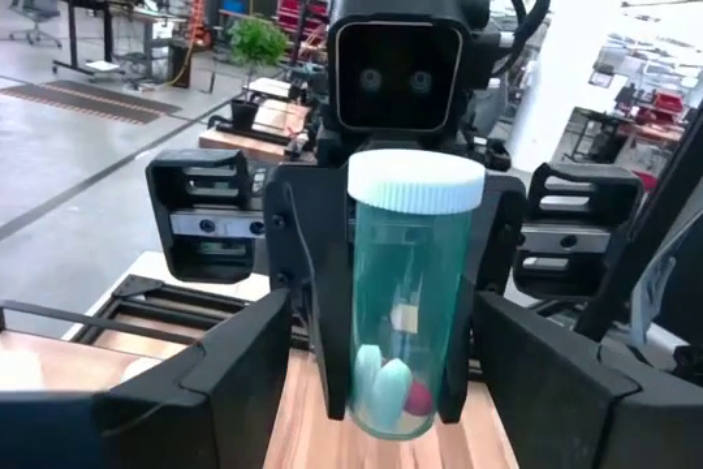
Query: I'm teleoperating. How do I nudge the gripper in its own frame to get to the white cap at x=408, y=181 in inches?
Result: To get to the white cap at x=408, y=181: 0.0 in to the right, 1.5 in up and 0.7 in back.
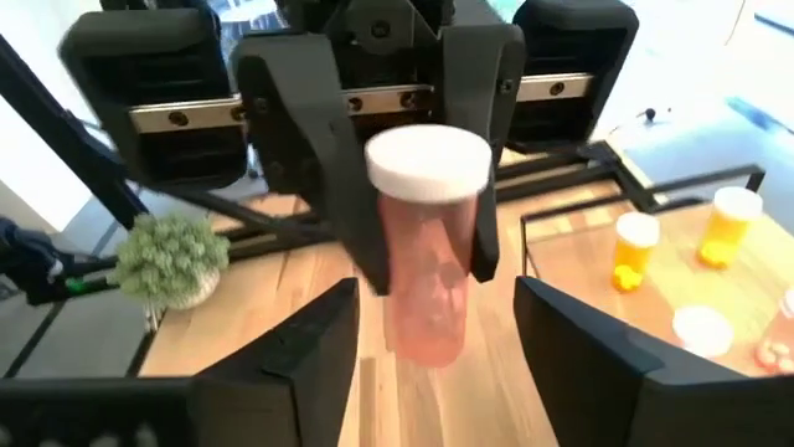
Query: I'm teleoperating. How do I nudge the gripper in its own frame to get to the translucent pink bottle at x=428, y=159 in inches?
Result: To get to the translucent pink bottle at x=428, y=159: 0.2 in to the left, 1.5 in up and 0.3 in back.
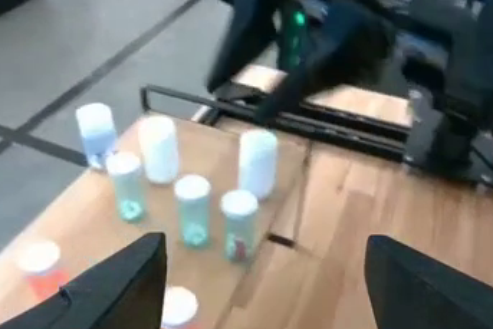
Query: I'm teleoperating. How do I nudge the gripper in its own frame to get to the white cap at x=180, y=300 in inches?
Result: To get to the white cap at x=180, y=300: 1.7 in to the left, 4.5 in down and 5.8 in forward.
